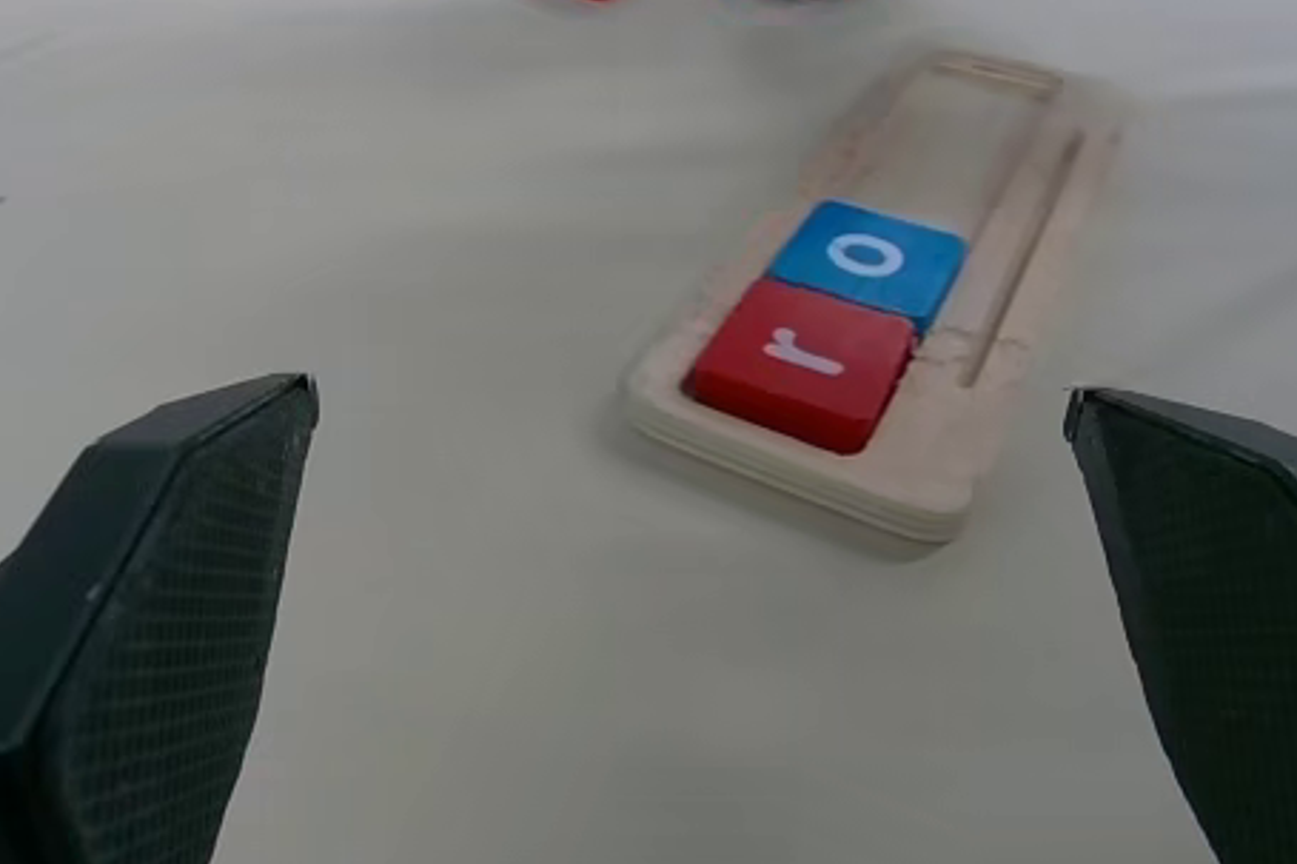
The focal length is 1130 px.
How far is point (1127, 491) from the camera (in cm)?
9.5
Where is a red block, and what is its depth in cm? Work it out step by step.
Pixel: (802, 360)
Edges: (718, 330), (890, 393)
Size in pixels = √((890 − 718)² + (393 − 330)²) = 183 px
Real size ≈ 3.1 cm
Distance = focal length × real size ÷ size in pixels = 1130 × 3.1 ÷ 183 = 19.1 cm
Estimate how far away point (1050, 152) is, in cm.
26.8
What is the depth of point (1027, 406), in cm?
21.0
